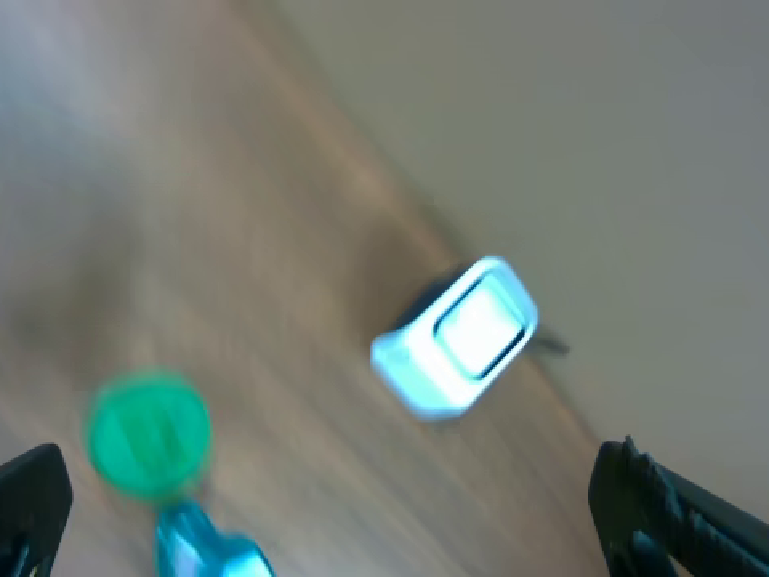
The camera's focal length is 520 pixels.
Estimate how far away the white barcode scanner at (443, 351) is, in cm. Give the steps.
Physical size ~ 15.0 cm
Opposite edges: (399, 395), (518, 279)
Size in pixels = sqrt((518 - 399)**2 + (395 - 279)**2) = 166 px
Depth = focal length * physical size / size in pixels = 520 * 15.0 / 166 = 47.0 cm
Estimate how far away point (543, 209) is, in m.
0.461
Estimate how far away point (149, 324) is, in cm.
38.4
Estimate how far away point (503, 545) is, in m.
0.517
